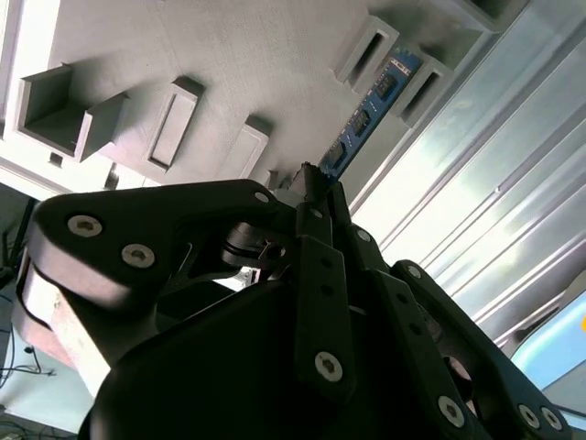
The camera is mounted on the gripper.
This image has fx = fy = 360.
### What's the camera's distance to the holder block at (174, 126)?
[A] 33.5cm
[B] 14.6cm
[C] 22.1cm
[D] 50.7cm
[C] 22.1cm

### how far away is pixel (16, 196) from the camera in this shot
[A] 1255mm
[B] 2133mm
[A] 1255mm

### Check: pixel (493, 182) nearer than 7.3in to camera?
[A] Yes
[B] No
[B] No

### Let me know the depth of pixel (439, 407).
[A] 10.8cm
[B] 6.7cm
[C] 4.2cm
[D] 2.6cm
[B] 6.7cm

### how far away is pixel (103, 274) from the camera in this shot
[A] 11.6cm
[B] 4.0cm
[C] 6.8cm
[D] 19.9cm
[C] 6.8cm

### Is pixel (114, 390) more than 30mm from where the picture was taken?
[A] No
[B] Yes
[B] Yes

